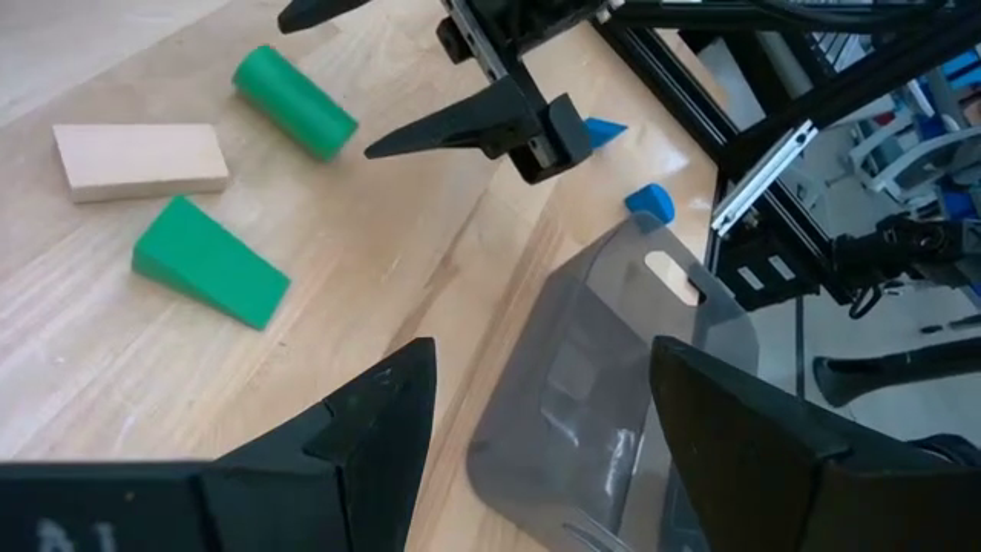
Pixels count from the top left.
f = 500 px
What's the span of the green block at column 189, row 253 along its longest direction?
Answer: 6.2 centimeters
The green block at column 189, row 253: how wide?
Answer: 3.2 centimeters
